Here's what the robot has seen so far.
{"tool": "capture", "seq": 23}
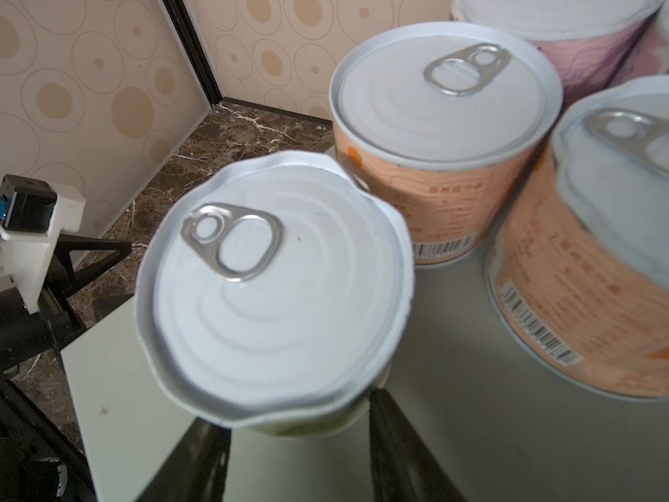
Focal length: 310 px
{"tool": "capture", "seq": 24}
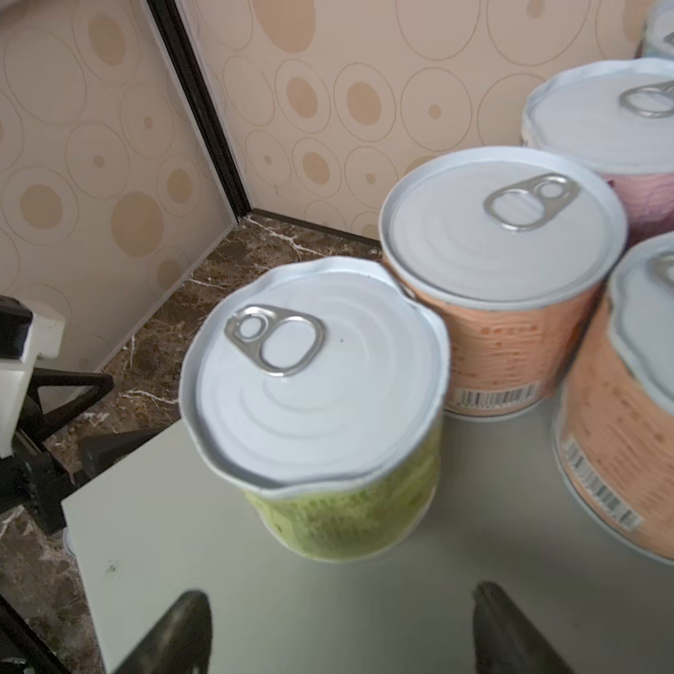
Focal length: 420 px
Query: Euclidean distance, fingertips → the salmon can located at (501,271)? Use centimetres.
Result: 9.7
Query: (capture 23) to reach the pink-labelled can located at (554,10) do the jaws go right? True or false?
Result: True.
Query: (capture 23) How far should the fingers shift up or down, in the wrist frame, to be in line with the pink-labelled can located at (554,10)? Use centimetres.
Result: 10.4 up
